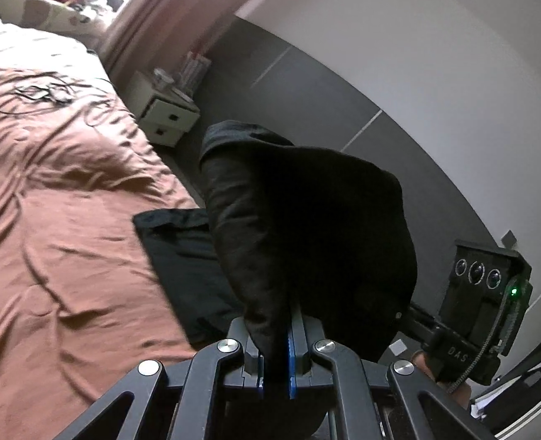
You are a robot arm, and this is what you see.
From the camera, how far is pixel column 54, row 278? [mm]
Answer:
259
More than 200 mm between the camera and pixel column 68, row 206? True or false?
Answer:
True
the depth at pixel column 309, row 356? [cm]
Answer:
7.7
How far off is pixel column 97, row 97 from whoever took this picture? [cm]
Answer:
63.3
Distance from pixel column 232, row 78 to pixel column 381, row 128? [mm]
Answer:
959
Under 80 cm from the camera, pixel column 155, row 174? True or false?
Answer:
True
